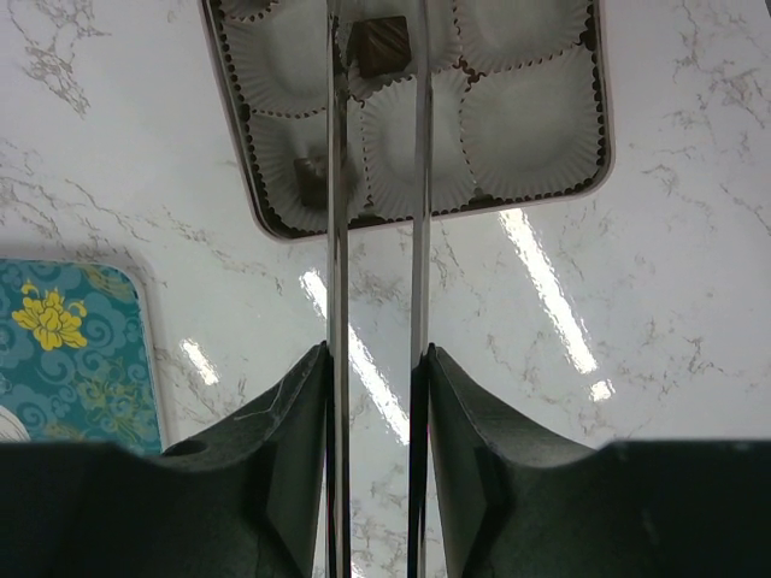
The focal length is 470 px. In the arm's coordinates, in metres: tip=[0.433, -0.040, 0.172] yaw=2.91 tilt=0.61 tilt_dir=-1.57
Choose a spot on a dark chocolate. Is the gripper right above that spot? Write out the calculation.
Dark chocolate: pixel (383, 53)
Spot straight below the gripper: (419, 258)
Gap right in the image: about -0.016 m
Gap up in the image: about 0.113 m
Image right, in the arm's axes = (cos(yaw), sin(yaw)) = (cos(2.91), sin(2.91)) = (-0.973, 0.230)
Image up, in the arm's axes = (-sin(yaw), cos(yaw)) = (-0.230, -0.973)
Move = gap right * image right + gap up * image up = -0.016 * (-0.973, 0.230) + 0.113 * (-0.230, -0.973) = (-0.010, -0.114) m
Target = tip + move = (0.433, -0.040) + (-0.010, -0.114) = (0.423, -0.154) m
Distance to move = sqrt((-0.010)^2 + (-0.114)^2) = 0.114 m
Lined up (within 0.02 m)? 0.114 >= 0.02, so no
